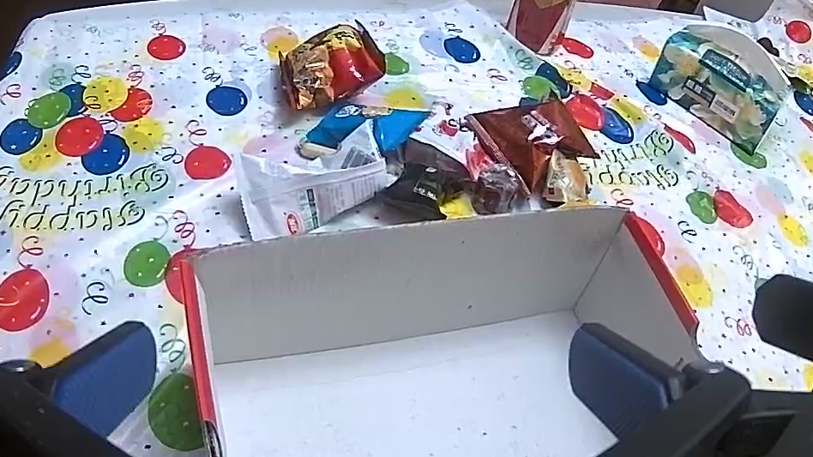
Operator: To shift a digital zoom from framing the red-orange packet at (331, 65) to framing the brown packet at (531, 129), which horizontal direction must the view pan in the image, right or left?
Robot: Right.
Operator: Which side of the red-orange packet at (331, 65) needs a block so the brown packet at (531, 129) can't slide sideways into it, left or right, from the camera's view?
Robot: Right.
